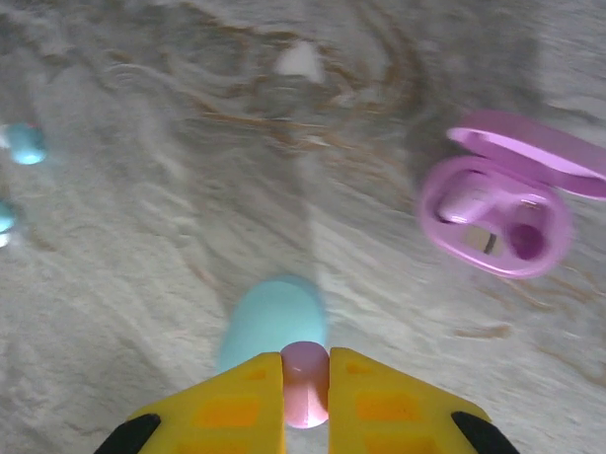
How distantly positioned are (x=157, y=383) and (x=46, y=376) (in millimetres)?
67

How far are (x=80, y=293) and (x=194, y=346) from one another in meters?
0.070

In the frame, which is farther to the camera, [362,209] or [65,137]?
[65,137]

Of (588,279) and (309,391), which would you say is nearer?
(309,391)

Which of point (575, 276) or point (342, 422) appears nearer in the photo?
point (342, 422)

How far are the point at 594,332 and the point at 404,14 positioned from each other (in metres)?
0.162

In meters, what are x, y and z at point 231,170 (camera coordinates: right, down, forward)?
(-0.035, -0.028, 0.187)

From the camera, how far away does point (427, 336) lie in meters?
0.177

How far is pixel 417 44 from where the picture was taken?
170 millimetres

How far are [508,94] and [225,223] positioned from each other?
0.141 metres

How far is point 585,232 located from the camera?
163mm

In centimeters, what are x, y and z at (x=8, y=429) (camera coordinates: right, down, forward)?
(-16.8, 11.6, 21.8)

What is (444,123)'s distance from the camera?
6.69 inches

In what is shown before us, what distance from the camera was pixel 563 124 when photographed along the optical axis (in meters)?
0.162

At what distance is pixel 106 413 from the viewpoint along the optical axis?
0.207 meters

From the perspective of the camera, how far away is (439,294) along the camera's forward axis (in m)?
0.175

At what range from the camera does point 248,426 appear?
61mm

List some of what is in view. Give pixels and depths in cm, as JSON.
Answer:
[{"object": "open pink case", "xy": [497, 211], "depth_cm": 15.0}, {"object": "closed teal case", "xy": [270, 324], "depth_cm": 16.1}, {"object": "pale bud", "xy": [465, 201], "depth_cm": 14.7}, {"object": "counter", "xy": [182, 265], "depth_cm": 19.4}, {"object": "pink earbud", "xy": [305, 396], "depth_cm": 8.9}]
